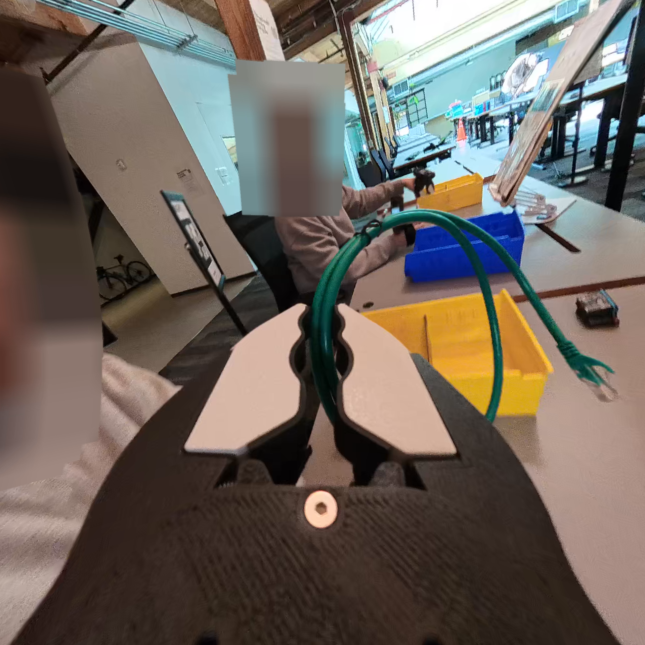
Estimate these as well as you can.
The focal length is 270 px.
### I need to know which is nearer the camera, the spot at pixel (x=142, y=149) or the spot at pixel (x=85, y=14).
The spot at pixel (x=85, y=14).

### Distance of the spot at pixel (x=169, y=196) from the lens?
2.3ft.

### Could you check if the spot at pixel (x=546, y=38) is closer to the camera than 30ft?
Yes.

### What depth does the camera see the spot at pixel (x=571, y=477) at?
1.1ft.

